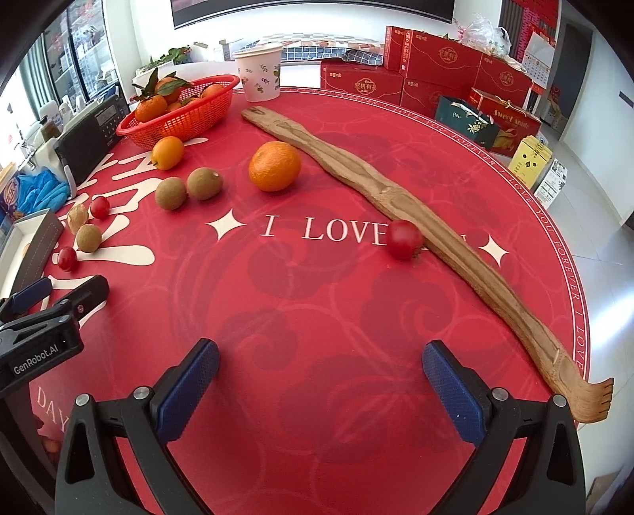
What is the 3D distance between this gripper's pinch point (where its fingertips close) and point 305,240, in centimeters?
5.8

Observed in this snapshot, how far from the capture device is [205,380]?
0.297 ft

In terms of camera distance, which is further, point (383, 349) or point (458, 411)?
point (383, 349)

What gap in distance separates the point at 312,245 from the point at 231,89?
0.700 feet

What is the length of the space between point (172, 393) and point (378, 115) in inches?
12.55

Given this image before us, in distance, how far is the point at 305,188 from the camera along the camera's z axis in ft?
0.560

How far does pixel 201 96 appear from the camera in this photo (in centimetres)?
22.8

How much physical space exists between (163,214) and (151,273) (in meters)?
0.056

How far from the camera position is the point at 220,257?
0.140 metres

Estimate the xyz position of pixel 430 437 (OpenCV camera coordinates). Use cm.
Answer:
(5.3, 7.8, 8.7)

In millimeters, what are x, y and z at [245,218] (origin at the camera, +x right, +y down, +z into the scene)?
(-49, -35, 156)

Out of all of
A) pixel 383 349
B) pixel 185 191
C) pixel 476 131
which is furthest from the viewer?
pixel 476 131

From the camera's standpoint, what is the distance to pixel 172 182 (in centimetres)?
14.8

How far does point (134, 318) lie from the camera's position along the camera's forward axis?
0.385 ft

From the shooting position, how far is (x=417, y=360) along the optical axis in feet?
0.354

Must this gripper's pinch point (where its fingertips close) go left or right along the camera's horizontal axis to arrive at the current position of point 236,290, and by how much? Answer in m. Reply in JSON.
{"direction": "left", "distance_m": 0.046}

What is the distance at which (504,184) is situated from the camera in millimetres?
188

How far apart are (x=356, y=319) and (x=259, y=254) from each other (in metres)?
0.066

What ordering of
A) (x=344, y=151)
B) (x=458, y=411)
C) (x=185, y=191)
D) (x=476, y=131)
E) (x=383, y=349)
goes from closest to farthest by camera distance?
(x=458, y=411) < (x=383, y=349) < (x=185, y=191) < (x=344, y=151) < (x=476, y=131)

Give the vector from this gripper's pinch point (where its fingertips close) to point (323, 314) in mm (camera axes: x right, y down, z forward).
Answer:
(1, -15, -8)

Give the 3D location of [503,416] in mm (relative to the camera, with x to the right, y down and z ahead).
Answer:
(56, 45, 49)

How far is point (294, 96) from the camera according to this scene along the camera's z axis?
28.6cm

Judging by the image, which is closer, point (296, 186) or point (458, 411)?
point (458, 411)

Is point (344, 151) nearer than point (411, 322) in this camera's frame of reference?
No

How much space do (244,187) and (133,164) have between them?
0.189 meters

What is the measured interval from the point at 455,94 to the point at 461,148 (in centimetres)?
115.6

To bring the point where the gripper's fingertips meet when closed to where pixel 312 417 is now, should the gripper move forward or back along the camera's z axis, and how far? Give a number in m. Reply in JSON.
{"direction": "back", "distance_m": 0.034}
